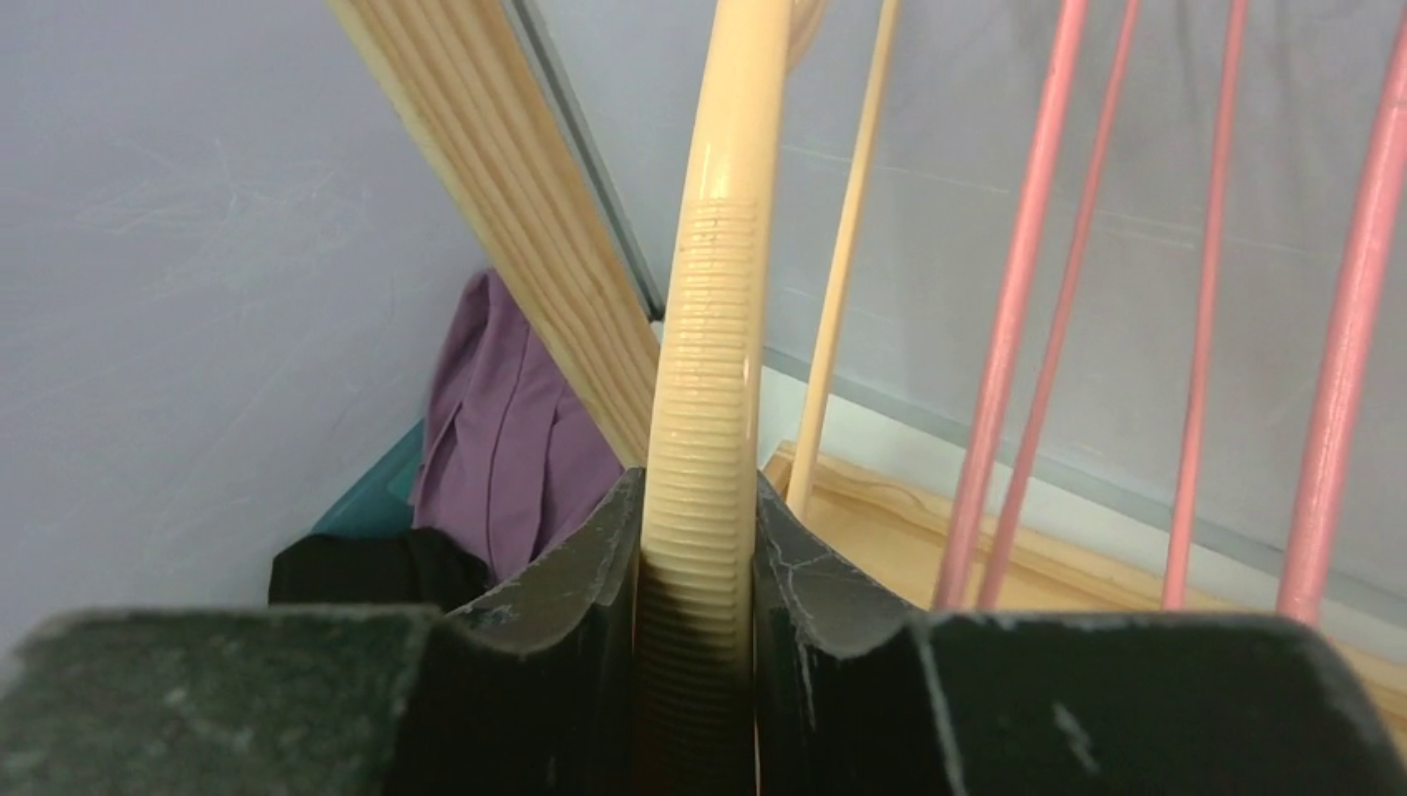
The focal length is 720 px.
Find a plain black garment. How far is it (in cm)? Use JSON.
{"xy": [412, 567], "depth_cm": 56.5}
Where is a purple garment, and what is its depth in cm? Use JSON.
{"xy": [520, 468], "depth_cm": 59.4}
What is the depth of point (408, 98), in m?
0.220
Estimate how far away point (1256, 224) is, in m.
0.340
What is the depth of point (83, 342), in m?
0.446
